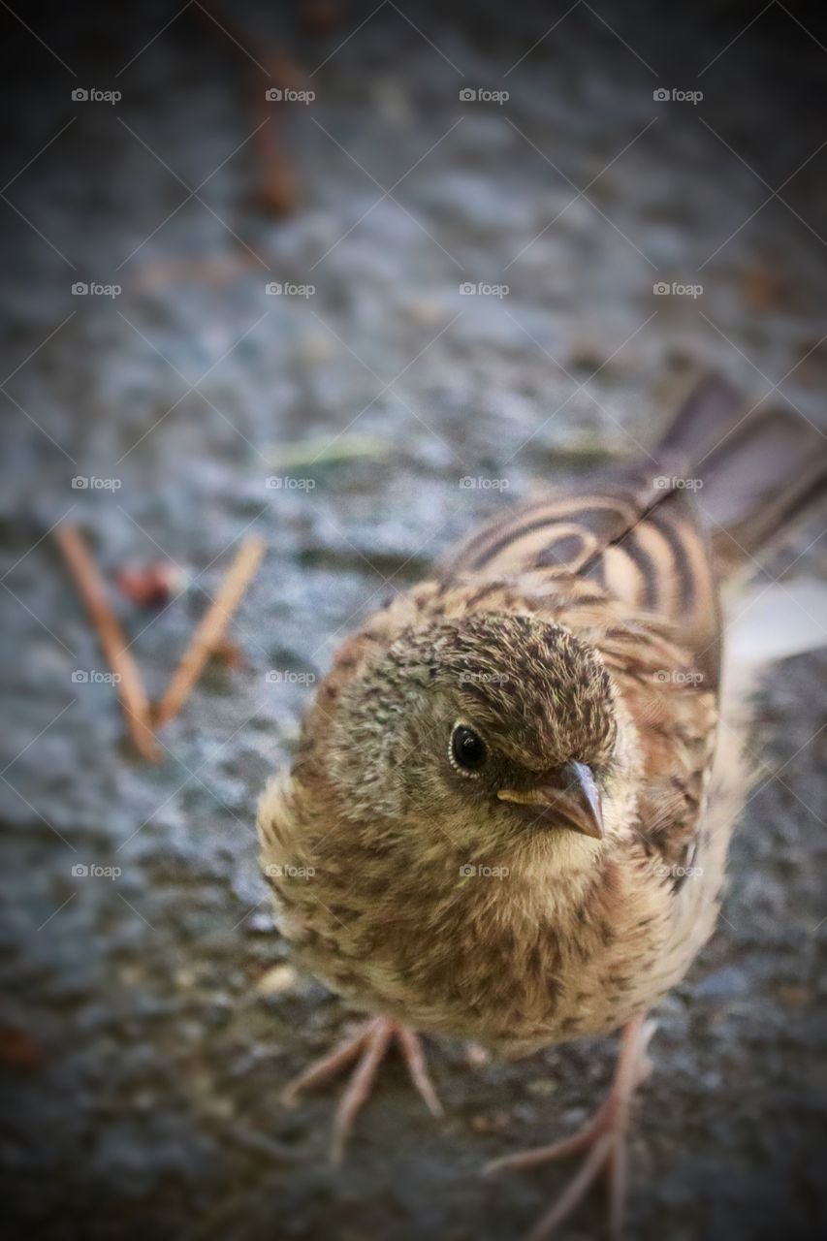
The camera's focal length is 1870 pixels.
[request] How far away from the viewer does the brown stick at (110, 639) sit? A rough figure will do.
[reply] about 24 centimeters
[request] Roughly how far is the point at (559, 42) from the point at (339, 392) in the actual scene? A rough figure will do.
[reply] about 6 centimeters
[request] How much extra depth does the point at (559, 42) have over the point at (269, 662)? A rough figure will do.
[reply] about 4 centimeters
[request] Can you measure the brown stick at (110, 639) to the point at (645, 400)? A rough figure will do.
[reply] about 8 centimeters
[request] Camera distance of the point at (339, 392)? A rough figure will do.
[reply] about 26 centimeters
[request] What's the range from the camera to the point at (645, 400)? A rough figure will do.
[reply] about 25 centimeters
